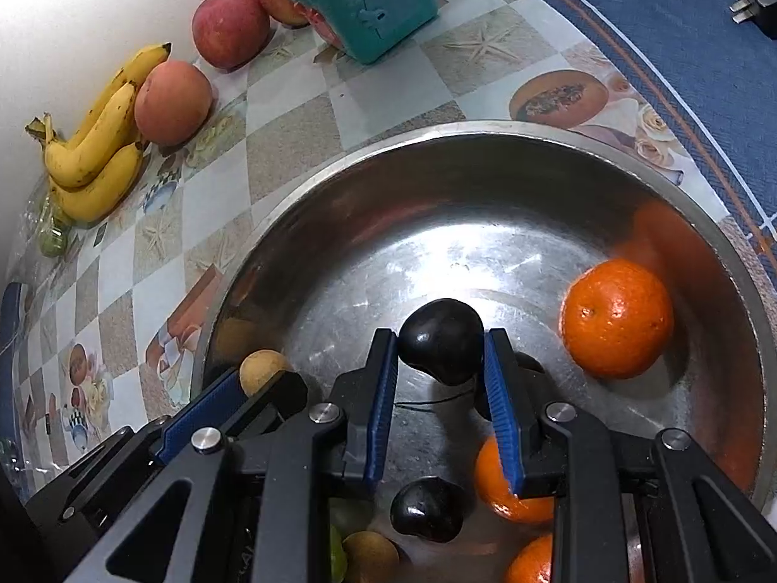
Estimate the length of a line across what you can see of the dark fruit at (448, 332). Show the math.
Physical size ~ 2.6 cm
Opposite edges: (427, 373), (465, 303)
Size in the image = sqrt((465 - 427)**2 + (373 - 303)**2) = 80 px
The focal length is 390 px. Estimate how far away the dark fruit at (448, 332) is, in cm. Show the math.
Depth = focal length * physical size / size in the image = 390 * 2.6 / 80 = 12.7 cm
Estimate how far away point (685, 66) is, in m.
0.166
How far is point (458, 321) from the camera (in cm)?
12.0
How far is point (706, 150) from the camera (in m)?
0.147
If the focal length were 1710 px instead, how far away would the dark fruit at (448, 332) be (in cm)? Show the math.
Depth = focal length * physical size / size in the image = 1710 * 2.6 / 80 = 55.6 cm
